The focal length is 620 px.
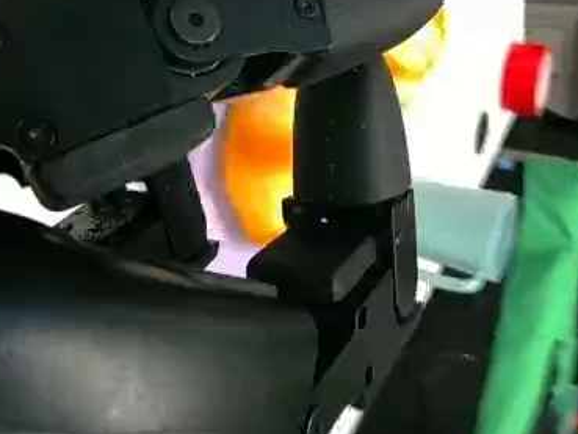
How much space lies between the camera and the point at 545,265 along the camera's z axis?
1.007 metres

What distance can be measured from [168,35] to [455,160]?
2.056ft

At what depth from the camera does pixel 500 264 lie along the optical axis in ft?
1.748

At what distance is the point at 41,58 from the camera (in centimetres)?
6.8

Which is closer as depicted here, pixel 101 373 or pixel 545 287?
pixel 101 373

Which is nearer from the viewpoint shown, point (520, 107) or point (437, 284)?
point (437, 284)

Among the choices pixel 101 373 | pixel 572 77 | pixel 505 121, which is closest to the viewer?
pixel 101 373

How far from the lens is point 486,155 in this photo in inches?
30.82

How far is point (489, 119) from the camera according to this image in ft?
2.488

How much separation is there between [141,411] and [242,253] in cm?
28.1

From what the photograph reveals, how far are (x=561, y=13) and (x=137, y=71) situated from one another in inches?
74.24

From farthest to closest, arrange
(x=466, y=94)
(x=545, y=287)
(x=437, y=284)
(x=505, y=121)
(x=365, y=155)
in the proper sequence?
(x=545, y=287)
(x=505, y=121)
(x=466, y=94)
(x=437, y=284)
(x=365, y=155)

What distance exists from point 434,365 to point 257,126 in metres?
0.712

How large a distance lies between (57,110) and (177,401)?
1.35 inches

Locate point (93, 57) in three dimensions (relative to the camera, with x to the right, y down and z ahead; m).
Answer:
(-0.022, -0.018, 0.071)

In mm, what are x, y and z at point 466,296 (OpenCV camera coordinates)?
(285, 128, 979)

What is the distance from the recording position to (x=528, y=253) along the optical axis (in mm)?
1027

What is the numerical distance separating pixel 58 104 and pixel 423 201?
1.598 ft

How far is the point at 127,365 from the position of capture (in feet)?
0.208

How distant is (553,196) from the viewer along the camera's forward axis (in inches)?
42.84

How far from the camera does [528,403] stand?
923 millimetres

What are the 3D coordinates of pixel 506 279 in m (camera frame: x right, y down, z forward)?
(0.360, 0.103, 1.000)

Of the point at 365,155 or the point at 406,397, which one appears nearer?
the point at 365,155
